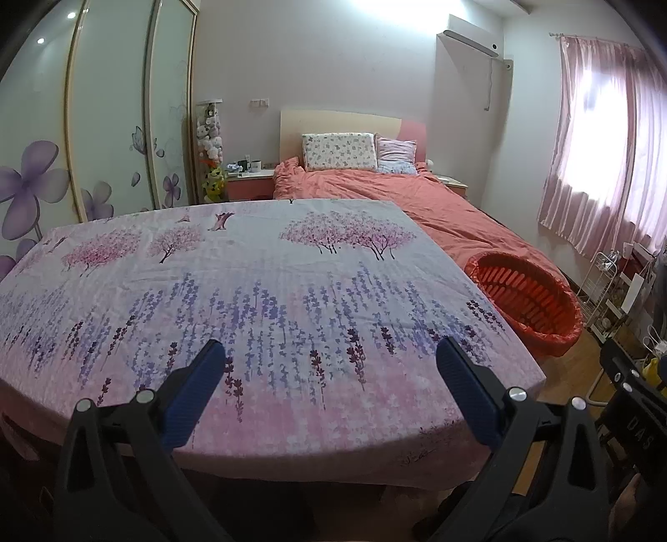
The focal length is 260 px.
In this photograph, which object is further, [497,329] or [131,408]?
[497,329]

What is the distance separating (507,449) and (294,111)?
2.46m

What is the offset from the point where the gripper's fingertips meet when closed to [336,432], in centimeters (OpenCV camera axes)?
(0.4, 9.2, 4.4)

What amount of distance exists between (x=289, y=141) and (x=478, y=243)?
1792 mm

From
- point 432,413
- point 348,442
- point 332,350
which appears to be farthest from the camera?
point 332,350

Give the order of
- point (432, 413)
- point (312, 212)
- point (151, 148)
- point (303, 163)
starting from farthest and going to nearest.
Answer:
point (303, 163) > point (151, 148) > point (312, 212) > point (432, 413)

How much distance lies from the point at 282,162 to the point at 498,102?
274.3 centimetres

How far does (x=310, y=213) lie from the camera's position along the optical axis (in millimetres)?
544

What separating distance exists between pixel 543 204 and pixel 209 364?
295.2 cm

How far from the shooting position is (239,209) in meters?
0.55

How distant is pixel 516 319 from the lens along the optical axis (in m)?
0.50

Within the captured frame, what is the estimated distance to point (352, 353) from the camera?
24.5 cm

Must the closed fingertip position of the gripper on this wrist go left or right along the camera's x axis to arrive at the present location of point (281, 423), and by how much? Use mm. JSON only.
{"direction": "left", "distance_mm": 40}

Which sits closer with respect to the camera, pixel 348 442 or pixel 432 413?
pixel 348 442

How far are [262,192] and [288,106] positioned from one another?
2.839 ft

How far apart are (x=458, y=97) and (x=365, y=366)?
308.1cm

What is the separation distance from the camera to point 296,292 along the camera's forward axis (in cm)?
32.0

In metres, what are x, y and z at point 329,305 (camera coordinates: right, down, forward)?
(-0.003, 0.039, 0.303)

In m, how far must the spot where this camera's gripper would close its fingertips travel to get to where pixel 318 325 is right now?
0.15

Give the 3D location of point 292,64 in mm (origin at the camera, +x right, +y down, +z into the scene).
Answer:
(-359, -1876, 1733)

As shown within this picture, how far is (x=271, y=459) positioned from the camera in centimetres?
15.2

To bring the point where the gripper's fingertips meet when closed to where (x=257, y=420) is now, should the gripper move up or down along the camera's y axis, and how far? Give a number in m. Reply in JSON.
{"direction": "down", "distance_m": 0.085}

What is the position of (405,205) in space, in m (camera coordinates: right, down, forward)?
(0.448, -0.406, 1.482)

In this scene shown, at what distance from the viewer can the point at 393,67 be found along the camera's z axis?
186.7 cm

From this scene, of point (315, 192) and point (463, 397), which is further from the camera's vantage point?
point (315, 192)

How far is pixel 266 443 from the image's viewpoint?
0.527 ft

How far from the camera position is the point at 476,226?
1.29m
